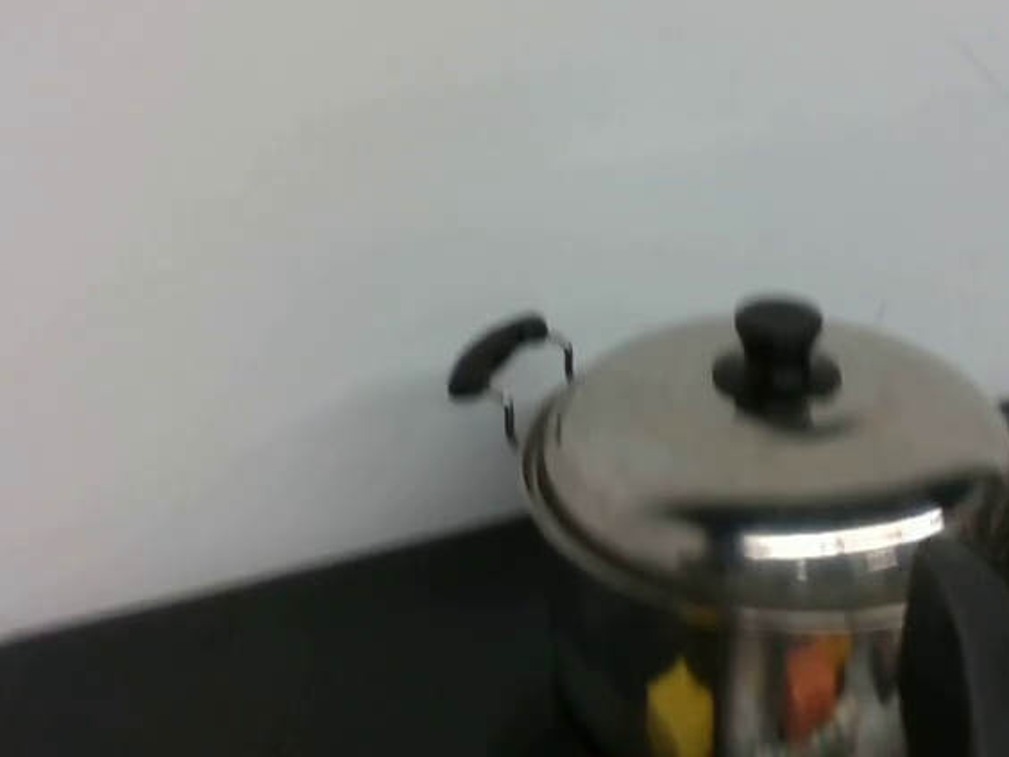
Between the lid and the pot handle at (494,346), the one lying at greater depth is the pot handle.
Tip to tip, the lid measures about 0.213 meters.
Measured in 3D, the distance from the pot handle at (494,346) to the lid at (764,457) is 0.185 meters.
